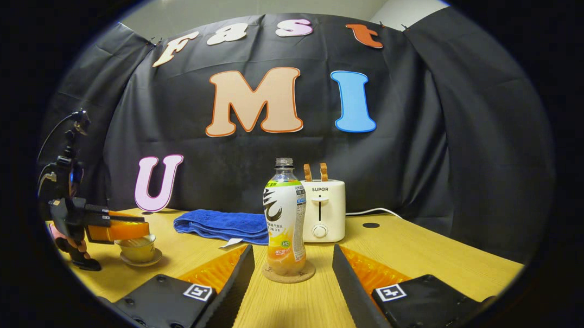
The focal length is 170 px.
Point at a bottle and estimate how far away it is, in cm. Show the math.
Location: (283, 192)
Edges: (265, 216), (303, 216)
Size in pixels = 303 - 265 = 38 px
Actual size ~ 5.6 cm
Distance = focal length * actual size / size in pixels = 170 * 5.6 / 38 = 25.1 cm
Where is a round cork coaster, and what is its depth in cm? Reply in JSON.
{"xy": [308, 272], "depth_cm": 25.9}
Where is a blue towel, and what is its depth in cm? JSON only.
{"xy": [225, 226], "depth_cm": 44.7}
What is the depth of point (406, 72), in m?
0.616
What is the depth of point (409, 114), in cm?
63.4
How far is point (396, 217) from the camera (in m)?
0.611
